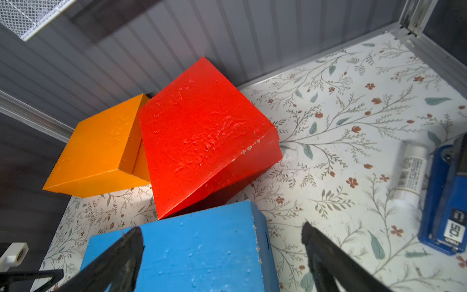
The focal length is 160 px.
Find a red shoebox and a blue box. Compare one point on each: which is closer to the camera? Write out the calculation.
Red shoebox: pixel (211, 140), depth ≈ 31.5 cm
Blue box: pixel (208, 250), depth ≈ 22.1 cm
Comparison: 22.1 < 31.5
Closer to the camera: blue box
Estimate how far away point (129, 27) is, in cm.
41.3
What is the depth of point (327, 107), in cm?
37.7
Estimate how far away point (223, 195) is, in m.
0.341
